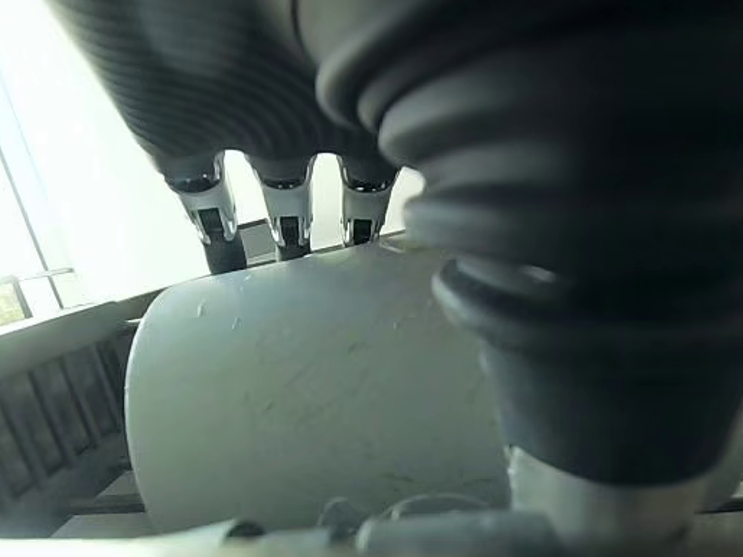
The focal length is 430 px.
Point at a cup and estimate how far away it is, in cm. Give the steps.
Pixel: (321, 383)
Edges: (295, 261), (322, 509)
Size in the image = √((322 - 295)² + (509 - 261)²) = 249 px
Physical size ≈ 5.3 cm
Depth = focal length · physical size / size in the image = 430 · 5.3 / 249 = 9.2 cm
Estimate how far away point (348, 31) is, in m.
0.051
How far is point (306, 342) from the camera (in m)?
0.090
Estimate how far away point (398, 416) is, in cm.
8.4
